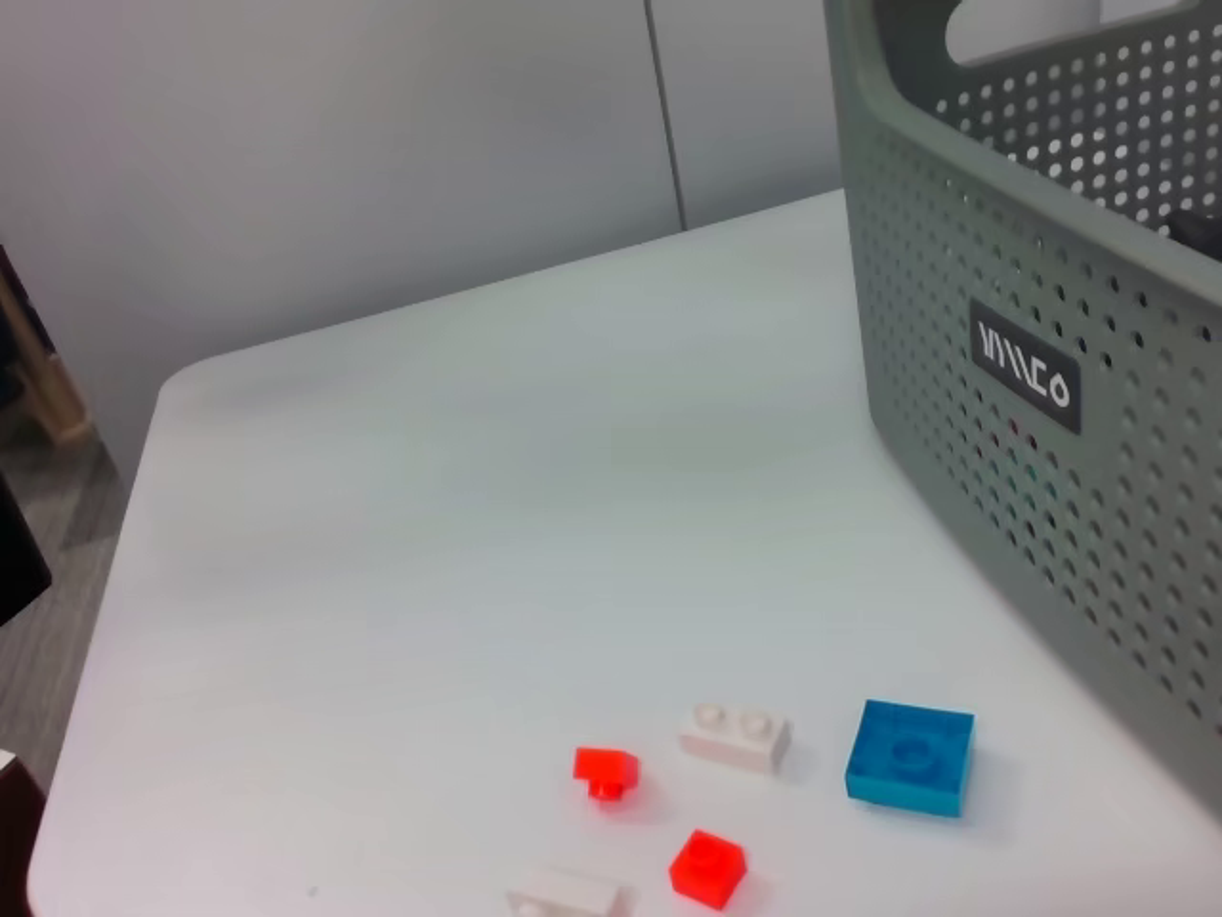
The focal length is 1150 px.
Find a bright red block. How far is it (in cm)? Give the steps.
Location: (711, 864)
Edge pixels: (679, 856), (737, 882)
Apparent span = √((737 - 679)² + (882 - 856)²) = 64 px
Real span ≈ 1.7 cm
Depth = focal length × real span / apparent span = 1150 × 1.7 / 64 = 30.5 cm
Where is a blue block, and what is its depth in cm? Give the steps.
Location: (909, 759)
Edge pixels: (853, 749), (968, 767)
Apparent span = √((968 - 853)² + (767 - 749)²) = 116 px
Real span ≈ 3.2 cm
Depth = focal length × real span / apparent span = 1150 × 3.2 / 116 = 31.7 cm
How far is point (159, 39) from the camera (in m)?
0.614
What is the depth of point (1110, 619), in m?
0.316
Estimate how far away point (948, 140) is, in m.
0.314
